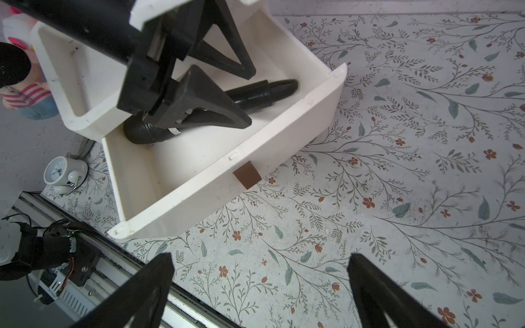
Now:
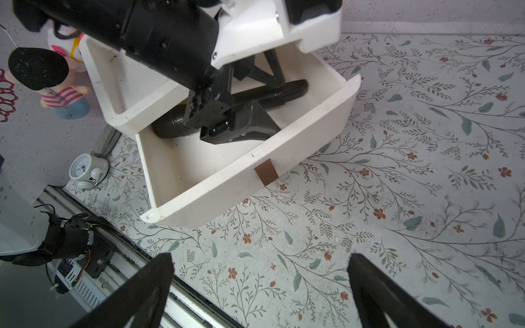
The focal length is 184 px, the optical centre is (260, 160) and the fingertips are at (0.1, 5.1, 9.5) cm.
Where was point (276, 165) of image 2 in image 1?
[258, 167]
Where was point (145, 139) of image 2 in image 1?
[113, 144]
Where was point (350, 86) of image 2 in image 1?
[335, 77]
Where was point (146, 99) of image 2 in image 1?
[109, 99]
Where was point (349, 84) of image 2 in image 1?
[335, 74]
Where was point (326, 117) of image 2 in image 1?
[309, 113]
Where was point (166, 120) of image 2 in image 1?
[139, 124]
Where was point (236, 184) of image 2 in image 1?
[214, 190]
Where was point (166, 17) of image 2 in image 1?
out of view
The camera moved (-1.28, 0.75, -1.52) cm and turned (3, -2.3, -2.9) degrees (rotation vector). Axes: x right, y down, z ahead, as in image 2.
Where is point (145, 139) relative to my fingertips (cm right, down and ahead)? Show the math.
Match in image 1: (113, 144)
Lens distortion: small
Corrected for the turn = (113, 144) rotated by (-3, 2.3, 2.9) degrees = (126, 147)
Parallax in x = 126 - 145 = -19 px
Pixels from centre = 126 - 260 = -134 px
Depth = (focal length * move right - pixels from centre * move ahead) / parallax = (184 * (-1.28) - (-134) * (-1.52)) / (-19) = (-235.52 - 203.68) / (-19) = -439.2 / (-19) = 23.1 cm
Right of the camera ~ -14.5 cm
Down from the camera ~ -2.5 cm
From the fingertips = (right, down, depth) - fingertips = (-14.5, -2.5, 23.1) - (0.1, 5.1, 9.5) = (-14.6, -7.6, 13.6) cm
Between the fingers? no
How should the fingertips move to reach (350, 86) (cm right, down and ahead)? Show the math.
Match in image 1: (335, 77)
Lens distortion: small
Corrected for the turn = (335, 77) rotated by (-3, 2.3, 2.9) degrees = (346, 91)
Parallax in y = 91 - 86 = 5 px, too small to triangulate
Estimated depth ~ 18.6 cm
Right of the camera ~ 9.1 cm
Down from the camera ~ -7.0 cm
From the fingertips = (right, down, depth) - fingertips = (9.1, -7.0, 18.6) - (0.1, 5.1, 9.5) = (9.0, -12.1, 9.1) cm
Between the fingers? no
